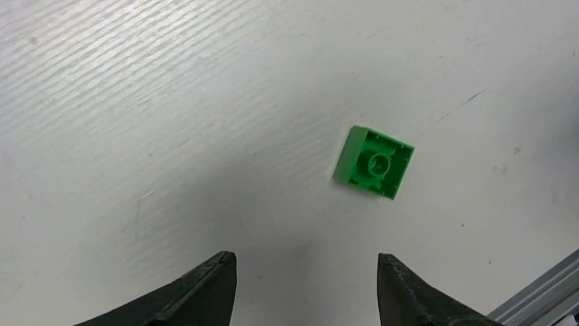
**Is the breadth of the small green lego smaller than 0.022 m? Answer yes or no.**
No

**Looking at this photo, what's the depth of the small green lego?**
0.224 m

